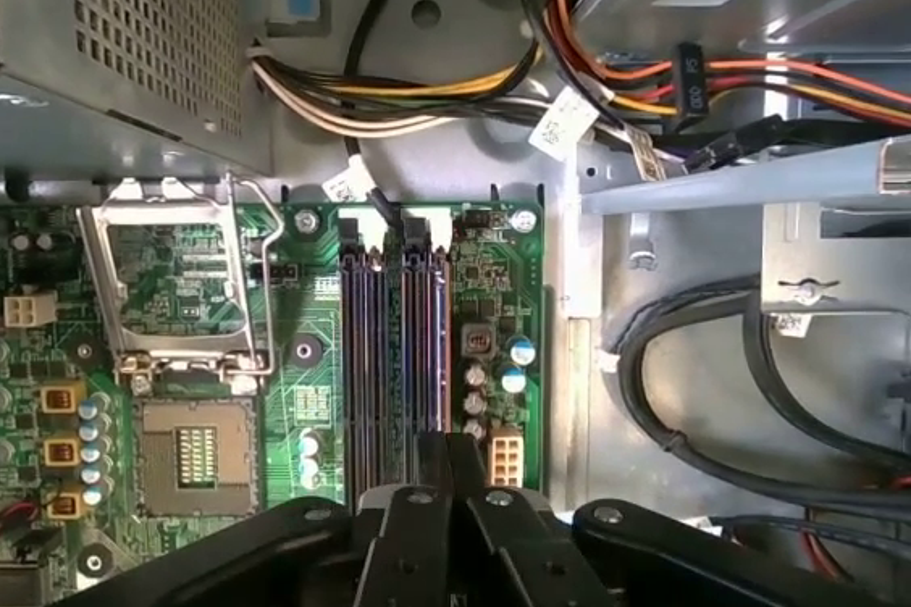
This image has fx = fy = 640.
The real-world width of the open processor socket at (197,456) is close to 40 mm.
